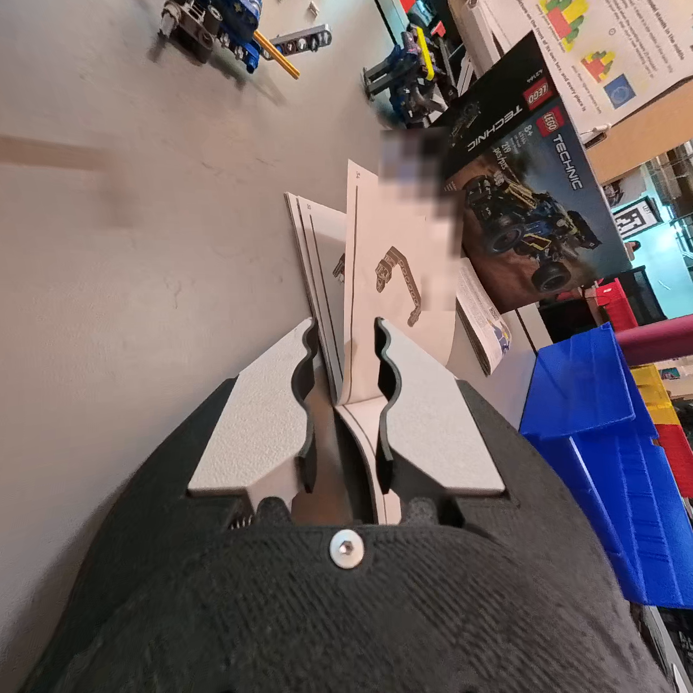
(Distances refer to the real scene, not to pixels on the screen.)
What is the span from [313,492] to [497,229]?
369 mm

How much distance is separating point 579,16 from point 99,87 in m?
0.533

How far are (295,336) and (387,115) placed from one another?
36.2 centimetres

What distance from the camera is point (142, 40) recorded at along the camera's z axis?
0.471 ft

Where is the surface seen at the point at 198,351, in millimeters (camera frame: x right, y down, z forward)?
(-61, 2, 119)

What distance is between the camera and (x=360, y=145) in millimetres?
274

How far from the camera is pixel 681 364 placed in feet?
5.307

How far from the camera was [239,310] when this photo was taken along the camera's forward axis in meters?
0.138

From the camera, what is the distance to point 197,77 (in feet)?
0.529

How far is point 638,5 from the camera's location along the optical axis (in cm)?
33.8

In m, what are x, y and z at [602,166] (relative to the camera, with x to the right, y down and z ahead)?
(0.329, -0.231, 0.373)

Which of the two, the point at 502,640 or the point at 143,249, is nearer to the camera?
the point at 502,640

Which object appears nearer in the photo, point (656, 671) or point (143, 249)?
point (656, 671)

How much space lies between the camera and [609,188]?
50.25 inches

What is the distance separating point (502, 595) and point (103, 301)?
135 millimetres

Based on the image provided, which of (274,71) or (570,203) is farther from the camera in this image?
(570,203)

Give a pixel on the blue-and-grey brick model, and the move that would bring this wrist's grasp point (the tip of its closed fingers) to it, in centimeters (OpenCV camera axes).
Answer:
[221,26], offset (-7.0, -16.5, 1.1)

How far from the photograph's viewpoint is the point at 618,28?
1.132 feet
